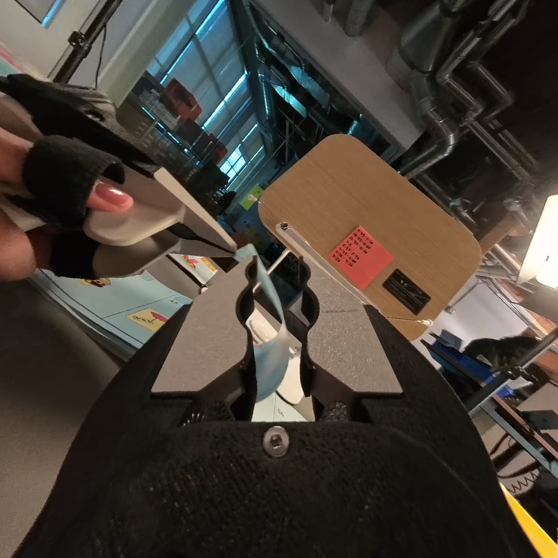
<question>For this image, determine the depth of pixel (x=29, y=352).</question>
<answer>13.6 cm</answer>
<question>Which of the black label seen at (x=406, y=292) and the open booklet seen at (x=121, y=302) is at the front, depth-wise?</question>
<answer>the open booklet</answer>
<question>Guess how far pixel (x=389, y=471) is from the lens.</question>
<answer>4.6 cm</answer>
